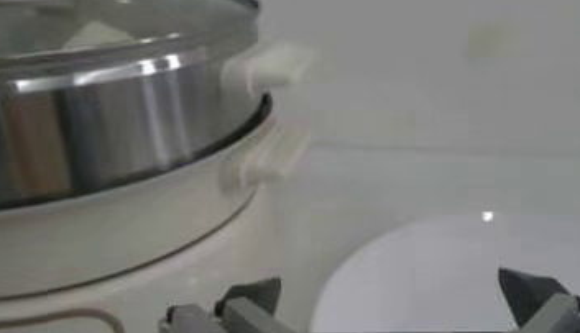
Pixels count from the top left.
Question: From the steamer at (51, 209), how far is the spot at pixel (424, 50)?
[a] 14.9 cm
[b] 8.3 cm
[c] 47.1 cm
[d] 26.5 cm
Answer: [c] 47.1 cm

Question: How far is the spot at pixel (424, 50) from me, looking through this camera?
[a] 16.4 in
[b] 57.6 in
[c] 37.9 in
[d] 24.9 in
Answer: [d] 24.9 in

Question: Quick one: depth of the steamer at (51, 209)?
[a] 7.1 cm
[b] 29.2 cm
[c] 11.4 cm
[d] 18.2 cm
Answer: [b] 29.2 cm

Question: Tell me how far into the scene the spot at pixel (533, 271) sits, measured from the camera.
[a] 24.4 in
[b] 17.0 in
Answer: [b] 17.0 in

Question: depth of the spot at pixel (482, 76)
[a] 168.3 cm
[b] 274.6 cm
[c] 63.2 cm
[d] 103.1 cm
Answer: [c] 63.2 cm

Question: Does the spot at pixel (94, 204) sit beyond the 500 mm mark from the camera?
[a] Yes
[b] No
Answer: [b] No

